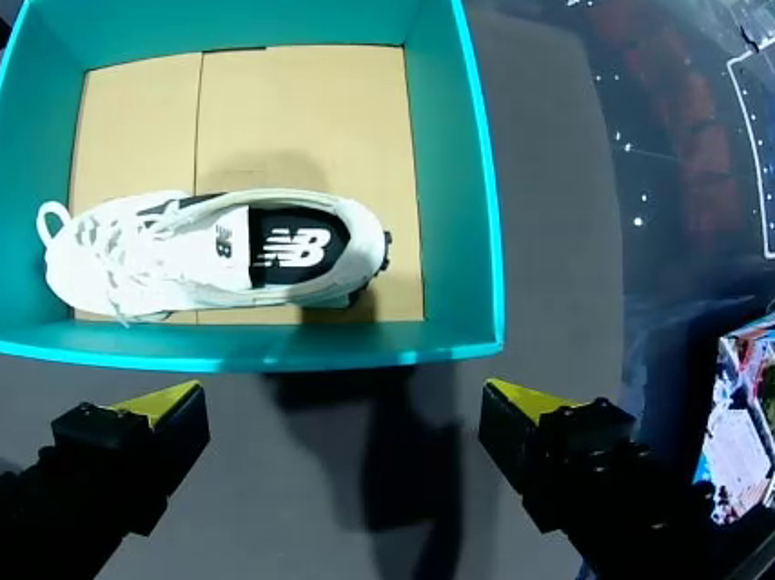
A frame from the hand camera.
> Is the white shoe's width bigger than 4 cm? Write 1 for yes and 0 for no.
1
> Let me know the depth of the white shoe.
I'd estimate 23.9 cm.
